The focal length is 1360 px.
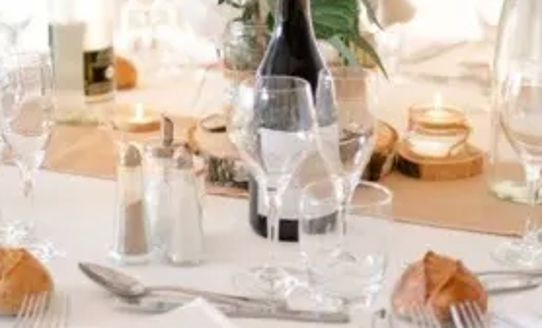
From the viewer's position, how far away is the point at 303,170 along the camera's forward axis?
1716 mm

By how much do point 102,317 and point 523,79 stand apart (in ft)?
2.05

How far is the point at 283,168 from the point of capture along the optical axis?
160cm

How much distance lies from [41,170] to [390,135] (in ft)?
1.69

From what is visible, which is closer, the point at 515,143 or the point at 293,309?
the point at 293,309

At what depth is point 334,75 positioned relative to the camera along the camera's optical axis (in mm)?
1809

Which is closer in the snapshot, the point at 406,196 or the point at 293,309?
the point at 293,309

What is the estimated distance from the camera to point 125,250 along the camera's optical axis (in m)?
1.63

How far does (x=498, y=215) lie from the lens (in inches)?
71.2

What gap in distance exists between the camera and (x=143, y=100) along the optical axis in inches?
93.5

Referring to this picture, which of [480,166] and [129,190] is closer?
[129,190]

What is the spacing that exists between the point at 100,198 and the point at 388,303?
1.73 feet

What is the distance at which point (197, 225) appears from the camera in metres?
1.62

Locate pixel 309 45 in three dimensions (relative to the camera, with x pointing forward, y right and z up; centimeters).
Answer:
(177, 5, 15)

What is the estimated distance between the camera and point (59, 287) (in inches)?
61.1

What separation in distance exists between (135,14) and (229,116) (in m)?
2.03

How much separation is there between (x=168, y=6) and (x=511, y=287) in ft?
7.95

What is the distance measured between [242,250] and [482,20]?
2.26m

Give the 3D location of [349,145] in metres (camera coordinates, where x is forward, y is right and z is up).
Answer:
(1.58, 0.09, 0.02)

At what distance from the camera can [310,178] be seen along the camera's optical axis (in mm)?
1715

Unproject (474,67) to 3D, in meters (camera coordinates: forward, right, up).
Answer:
(2.59, 0.39, 0.18)
